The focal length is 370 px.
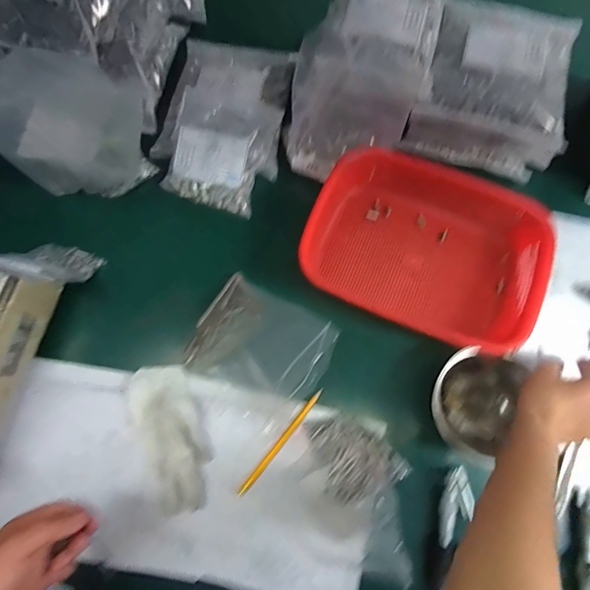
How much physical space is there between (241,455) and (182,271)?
28.3 cm

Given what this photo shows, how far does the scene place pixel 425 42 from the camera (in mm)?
454

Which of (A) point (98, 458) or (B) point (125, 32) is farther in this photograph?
(B) point (125, 32)

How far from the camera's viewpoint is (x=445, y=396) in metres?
0.454

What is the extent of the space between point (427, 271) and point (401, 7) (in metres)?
0.328

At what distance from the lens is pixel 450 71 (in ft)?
1.558

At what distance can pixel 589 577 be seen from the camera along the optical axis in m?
0.400

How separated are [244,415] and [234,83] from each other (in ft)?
1.527

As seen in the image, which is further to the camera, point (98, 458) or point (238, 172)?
point (238, 172)

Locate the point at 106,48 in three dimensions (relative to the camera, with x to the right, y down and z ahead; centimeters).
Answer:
(-25.3, -33.0, 49.6)

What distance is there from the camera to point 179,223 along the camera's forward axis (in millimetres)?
569

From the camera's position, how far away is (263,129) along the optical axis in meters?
0.529

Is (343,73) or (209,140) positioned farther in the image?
(209,140)

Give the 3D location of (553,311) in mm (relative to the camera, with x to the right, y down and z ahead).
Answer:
(345, 21, 494)

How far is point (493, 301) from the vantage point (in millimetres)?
493

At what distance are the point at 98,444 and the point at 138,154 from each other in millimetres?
387

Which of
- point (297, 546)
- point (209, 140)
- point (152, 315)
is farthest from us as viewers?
point (152, 315)

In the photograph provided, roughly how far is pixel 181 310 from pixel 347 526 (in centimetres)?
37.7

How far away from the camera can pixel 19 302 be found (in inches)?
16.55

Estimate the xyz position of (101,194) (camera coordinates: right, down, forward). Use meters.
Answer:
(-0.280, -0.145, 0.535)

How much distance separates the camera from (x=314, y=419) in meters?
0.464

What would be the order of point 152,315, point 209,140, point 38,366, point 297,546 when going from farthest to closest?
point 152,315 → point 209,140 → point 38,366 → point 297,546

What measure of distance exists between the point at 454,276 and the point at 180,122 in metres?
0.442
